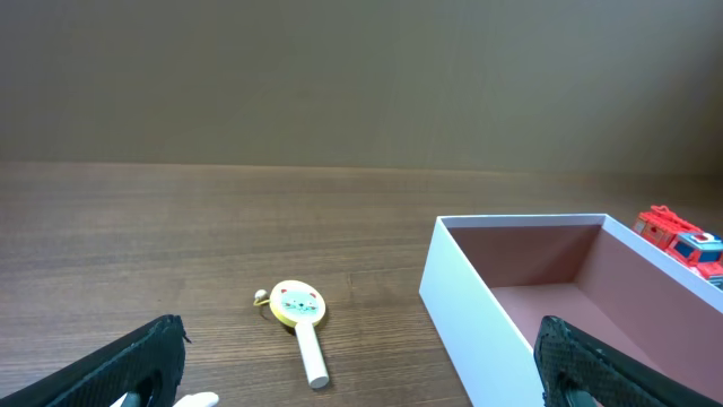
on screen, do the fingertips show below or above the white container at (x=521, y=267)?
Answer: below
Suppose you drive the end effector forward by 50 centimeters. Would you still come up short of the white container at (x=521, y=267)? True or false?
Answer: false
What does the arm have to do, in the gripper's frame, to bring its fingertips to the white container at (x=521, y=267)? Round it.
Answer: right: 6 inches; down: 6 inches; forward: 9 inches
